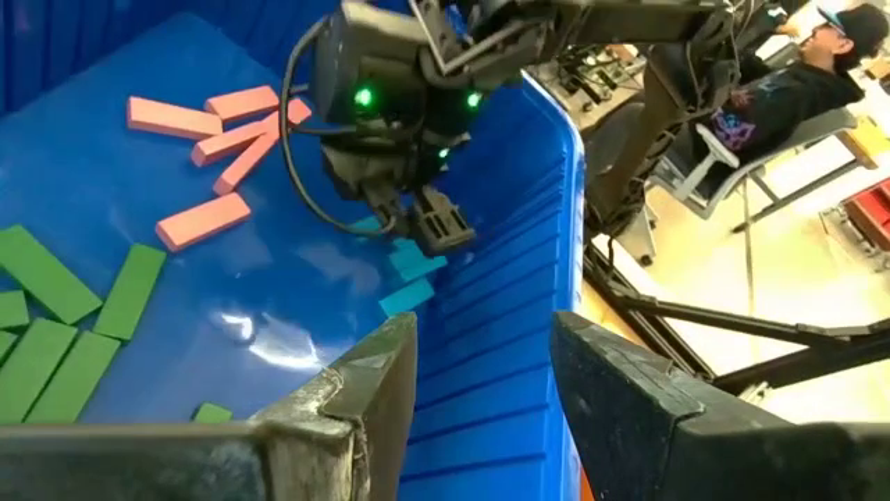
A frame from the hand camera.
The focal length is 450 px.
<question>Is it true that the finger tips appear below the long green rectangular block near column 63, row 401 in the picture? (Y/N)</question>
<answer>N.</answer>
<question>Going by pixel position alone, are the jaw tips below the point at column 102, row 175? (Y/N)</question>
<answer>Y.</answer>
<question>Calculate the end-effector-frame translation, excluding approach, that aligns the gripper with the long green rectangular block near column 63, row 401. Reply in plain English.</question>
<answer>Move 7.5 inches left and 3.2 inches down to align with the long green rectangular block near column 63, row 401.</answer>
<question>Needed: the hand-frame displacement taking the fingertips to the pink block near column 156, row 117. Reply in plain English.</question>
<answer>8.2 inches left, 1.5 inches up and 8.6 inches forward, relative to the hand.</answer>
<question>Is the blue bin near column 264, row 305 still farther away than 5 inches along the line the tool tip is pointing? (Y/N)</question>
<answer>Y</answer>
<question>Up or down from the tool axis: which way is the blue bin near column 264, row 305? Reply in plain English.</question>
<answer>In the gripper's own frame, the vertical direction toward the blue bin near column 264, row 305 is down.</answer>
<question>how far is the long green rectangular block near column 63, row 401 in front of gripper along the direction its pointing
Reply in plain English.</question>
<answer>Roughly 3.0 inches ahead of the tips.</answer>
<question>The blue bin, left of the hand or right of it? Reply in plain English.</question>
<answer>Left.</answer>
